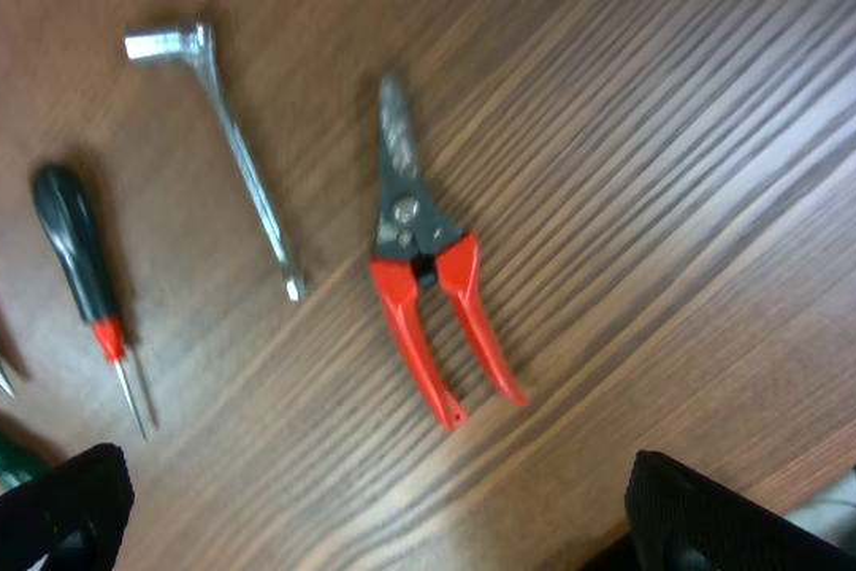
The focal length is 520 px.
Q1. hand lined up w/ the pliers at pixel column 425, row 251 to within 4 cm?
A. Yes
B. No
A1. A.

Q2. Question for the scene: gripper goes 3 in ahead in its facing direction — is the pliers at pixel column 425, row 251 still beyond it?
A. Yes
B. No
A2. A.

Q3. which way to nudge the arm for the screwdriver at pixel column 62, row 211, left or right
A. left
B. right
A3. A.

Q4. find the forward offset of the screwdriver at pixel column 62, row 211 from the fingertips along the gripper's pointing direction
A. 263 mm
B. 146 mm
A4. B.

